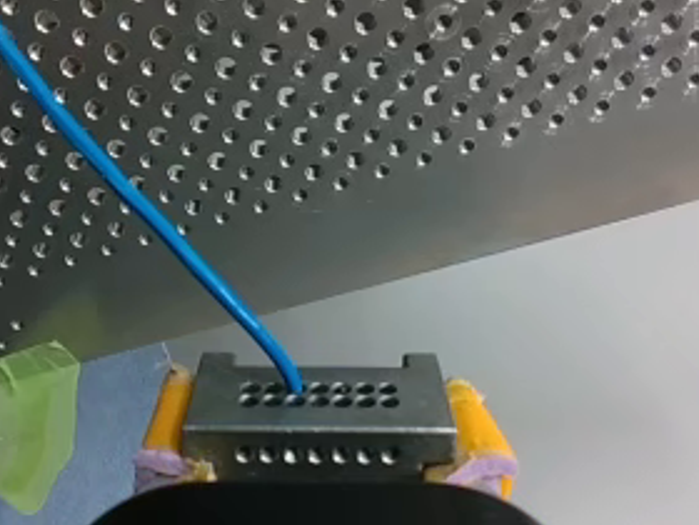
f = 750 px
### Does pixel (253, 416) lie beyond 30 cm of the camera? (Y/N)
N

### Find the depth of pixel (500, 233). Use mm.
384 mm or so.

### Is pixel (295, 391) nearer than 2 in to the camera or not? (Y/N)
N

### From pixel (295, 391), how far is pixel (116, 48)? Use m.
I get 0.236 m.

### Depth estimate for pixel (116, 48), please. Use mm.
I'd say 308 mm.

